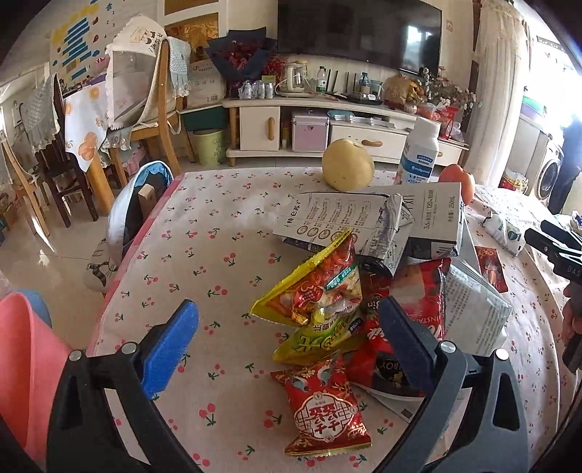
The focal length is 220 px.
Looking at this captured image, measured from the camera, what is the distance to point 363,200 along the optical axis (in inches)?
6.84

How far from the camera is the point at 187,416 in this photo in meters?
0.110

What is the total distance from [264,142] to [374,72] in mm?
988

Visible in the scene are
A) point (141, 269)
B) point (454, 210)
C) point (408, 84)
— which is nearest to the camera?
point (454, 210)

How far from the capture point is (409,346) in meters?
0.072

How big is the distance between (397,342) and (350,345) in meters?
0.081

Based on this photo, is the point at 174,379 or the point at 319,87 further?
the point at 319,87

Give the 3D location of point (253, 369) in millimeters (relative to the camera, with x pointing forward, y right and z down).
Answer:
(145, -26, 98)

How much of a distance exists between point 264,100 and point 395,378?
1.334 meters

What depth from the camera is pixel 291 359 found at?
0.473 feet

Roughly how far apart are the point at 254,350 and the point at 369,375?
3.48 inches

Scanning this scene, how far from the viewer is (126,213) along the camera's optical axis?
0.997 ft

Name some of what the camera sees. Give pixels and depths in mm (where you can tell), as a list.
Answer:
- red instant-noodle bag [427,295]: 135 mm
- cherry-print tablecloth [203,262]: 222 mm
- pink bucket [25,364]
- small red packet [323,411]: 104 mm
- yellow bag [313,291]: 130 mm

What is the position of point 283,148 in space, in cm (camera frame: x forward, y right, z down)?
(133.5, -2.7, -56.3)

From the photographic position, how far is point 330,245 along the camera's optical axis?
0.474ft

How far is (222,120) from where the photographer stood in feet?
4.055

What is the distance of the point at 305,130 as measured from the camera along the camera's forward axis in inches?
47.53

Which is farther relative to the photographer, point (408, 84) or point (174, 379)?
point (408, 84)
